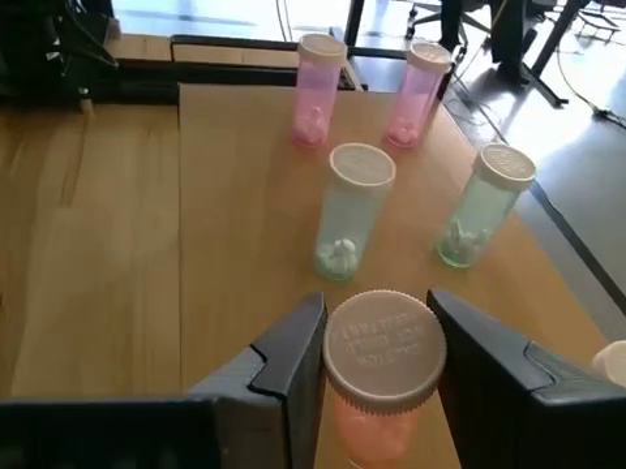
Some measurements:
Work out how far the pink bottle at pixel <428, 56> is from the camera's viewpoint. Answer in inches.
It's 9.6 in away.
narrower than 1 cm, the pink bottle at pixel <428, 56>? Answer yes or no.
no
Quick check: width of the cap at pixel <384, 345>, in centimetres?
Around 2.5 cm across.
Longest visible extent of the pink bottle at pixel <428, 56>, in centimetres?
About 6.6 cm.
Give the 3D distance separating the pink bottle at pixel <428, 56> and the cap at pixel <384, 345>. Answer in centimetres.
Around 20.5 cm.
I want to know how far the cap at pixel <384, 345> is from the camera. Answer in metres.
Maybe 0.086 m.
